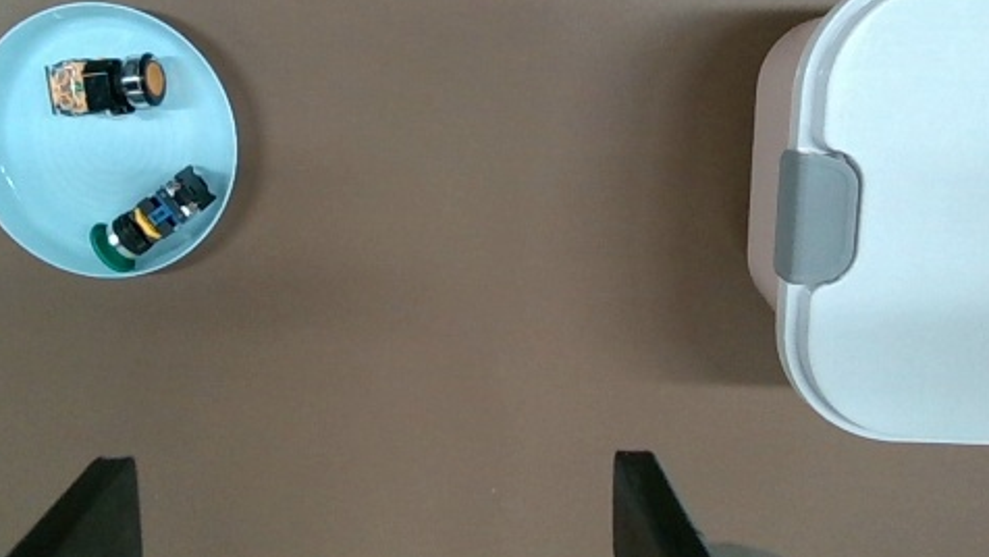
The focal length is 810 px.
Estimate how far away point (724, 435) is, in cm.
56.6
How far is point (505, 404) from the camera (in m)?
0.570
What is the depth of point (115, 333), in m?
0.575
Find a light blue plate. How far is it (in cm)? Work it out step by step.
Pixel: (55, 175)
Opposite edges: (100, 3), (100, 277)
Apparent span = 277 - 3 = 274 px
Physical span: about 18.5 cm
Distance from the camera = focal length * physical span / apparent span = 810 * 18.5 / 274 = 54.7 cm
